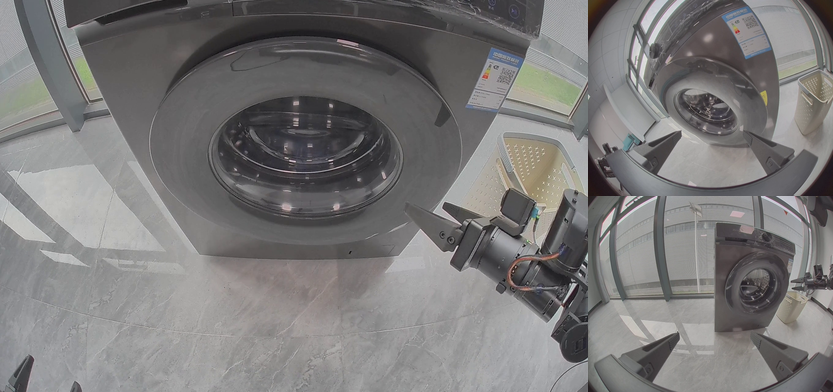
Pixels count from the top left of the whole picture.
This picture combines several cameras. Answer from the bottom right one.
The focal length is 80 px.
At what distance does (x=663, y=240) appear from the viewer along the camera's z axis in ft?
2.93

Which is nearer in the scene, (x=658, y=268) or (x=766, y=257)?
(x=766, y=257)

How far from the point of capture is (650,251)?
3.043ft

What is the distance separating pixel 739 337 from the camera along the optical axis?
1.994 ft

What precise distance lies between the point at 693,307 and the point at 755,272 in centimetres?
88.7

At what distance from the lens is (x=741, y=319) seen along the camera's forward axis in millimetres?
571

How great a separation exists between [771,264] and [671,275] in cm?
130.2

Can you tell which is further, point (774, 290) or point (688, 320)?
point (688, 320)

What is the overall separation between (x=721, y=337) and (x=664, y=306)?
96.1cm

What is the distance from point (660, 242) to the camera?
2.760 ft

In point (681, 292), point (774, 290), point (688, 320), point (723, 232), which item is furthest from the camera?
point (681, 292)

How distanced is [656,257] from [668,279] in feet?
1.36

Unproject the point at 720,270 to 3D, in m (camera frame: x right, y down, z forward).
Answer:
(0.054, -0.133, 0.403)

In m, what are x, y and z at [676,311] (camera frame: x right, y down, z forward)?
(-0.473, 0.235, 0.969)

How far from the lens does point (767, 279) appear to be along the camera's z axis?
452mm

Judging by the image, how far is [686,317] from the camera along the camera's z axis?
86.8 cm

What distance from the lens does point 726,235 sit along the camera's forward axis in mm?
307

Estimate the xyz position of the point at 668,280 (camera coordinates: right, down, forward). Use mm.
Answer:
(-720, -232, 1179)

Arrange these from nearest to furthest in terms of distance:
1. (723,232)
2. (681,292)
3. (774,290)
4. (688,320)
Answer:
(723,232) → (774,290) → (688,320) → (681,292)

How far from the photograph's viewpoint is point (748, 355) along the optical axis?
444mm

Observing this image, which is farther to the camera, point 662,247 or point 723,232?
point 662,247

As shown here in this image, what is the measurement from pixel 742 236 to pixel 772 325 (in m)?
0.94

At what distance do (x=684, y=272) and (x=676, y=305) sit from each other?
53.2 centimetres
